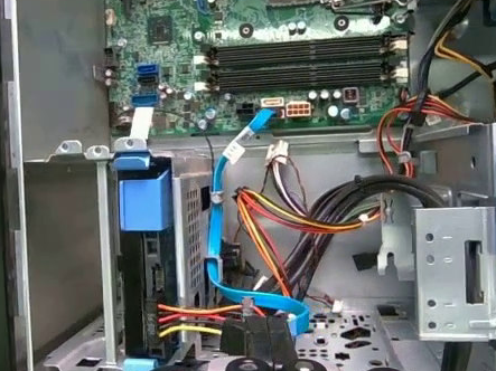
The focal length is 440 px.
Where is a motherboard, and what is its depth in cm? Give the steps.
Location: (251, 2)
Edges: (105, 15), (406, 15)
Apparent size = 406 - 105 = 301 px
Real size ≈ 24.4 cm
Depth = focal length · real size / apparent size = 440 · 24.4 / 301 = 35.7 cm
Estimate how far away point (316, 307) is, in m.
0.363
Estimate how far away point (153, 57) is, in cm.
37.2
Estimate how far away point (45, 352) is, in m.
0.261
